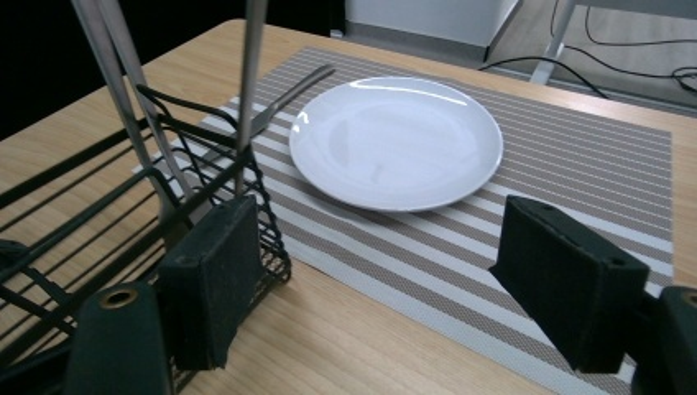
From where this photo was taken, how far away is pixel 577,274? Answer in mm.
Maybe 72 millimetres.
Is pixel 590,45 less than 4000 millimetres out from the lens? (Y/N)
Y.
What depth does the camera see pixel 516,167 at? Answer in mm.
About 329 millimetres from the camera.
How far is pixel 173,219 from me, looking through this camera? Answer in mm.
The depth is 129 millimetres.
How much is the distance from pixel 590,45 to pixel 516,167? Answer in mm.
Approximately 1927 millimetres.
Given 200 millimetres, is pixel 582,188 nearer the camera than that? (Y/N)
N.
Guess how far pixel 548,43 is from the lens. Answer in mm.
The depth is 1798 millimetres.
